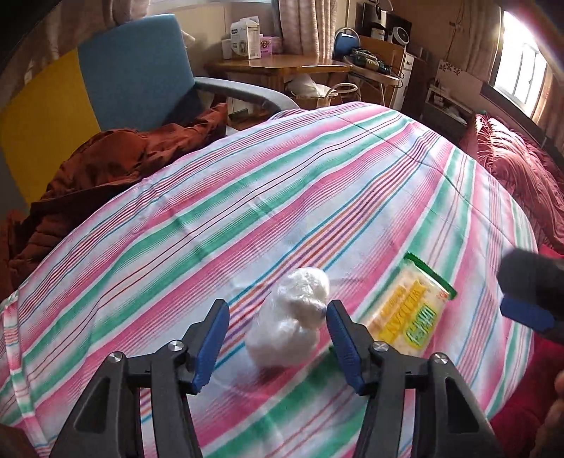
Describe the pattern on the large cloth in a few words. multicoloured stripes
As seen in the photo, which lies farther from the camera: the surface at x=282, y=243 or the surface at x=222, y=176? the surface at x=222, y=176
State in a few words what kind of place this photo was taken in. a room in a home
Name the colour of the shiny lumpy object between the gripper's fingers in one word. white
